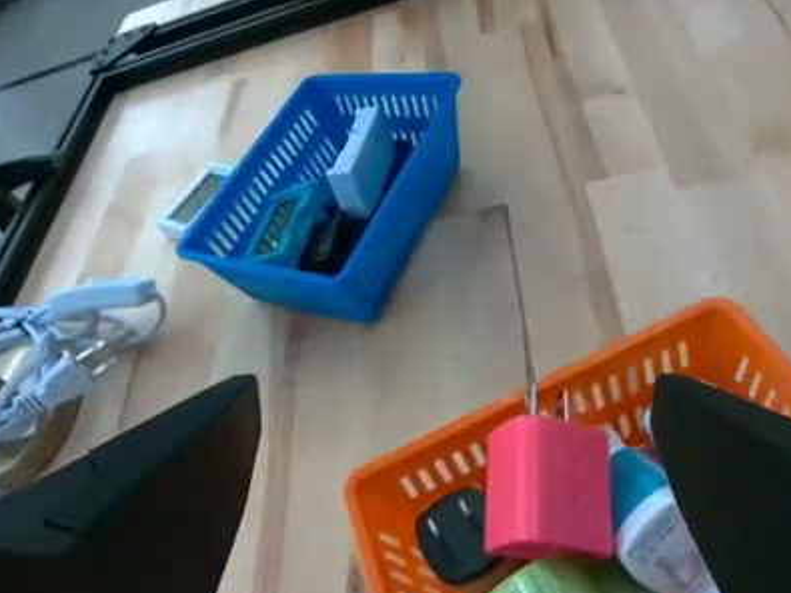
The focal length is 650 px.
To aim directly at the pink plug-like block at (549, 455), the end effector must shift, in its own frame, down.
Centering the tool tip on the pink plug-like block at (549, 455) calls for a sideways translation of 3 centimetres to the right.
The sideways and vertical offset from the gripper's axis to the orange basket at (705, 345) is 10 centimetres to the right and 4 centimetres down.
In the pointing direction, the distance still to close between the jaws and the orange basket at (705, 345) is 11 centimetres.
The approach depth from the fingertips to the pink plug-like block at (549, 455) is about 7 centimetres.
